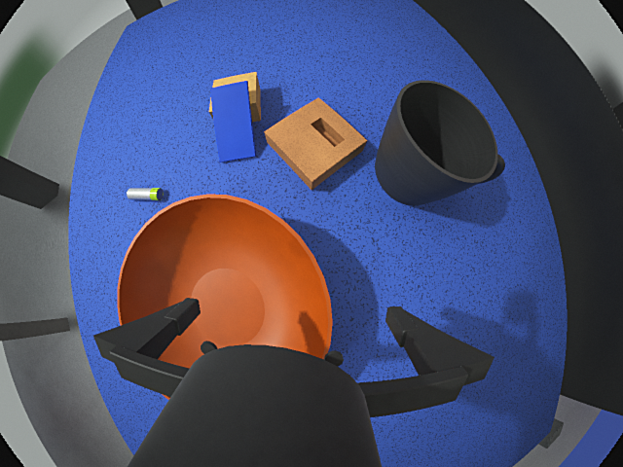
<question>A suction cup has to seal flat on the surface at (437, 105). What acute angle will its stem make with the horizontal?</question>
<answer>3 degrees.</answer>
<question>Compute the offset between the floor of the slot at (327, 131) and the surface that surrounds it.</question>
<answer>16 millimetres.</answer>
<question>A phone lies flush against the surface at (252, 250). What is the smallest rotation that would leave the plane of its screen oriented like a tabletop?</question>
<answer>32 degrees.</answer>
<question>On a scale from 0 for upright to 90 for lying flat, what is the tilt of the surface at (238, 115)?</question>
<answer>56 degrees.</answer>
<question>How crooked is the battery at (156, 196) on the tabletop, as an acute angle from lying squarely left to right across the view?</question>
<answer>5 degrees.</answer>
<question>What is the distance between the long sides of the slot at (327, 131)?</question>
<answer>14 millimetres.</answer>
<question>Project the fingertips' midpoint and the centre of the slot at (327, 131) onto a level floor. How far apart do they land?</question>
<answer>162 millimetres.</answer>
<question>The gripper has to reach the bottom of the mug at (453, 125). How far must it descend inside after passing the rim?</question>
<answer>86 millimetres.</answer>
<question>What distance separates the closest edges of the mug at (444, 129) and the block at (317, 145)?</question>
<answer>13 millimetres.</answer>
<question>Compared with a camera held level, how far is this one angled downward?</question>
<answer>80 degrees.</answer>
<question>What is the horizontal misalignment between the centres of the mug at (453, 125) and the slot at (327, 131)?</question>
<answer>96 millimetres.</answer>
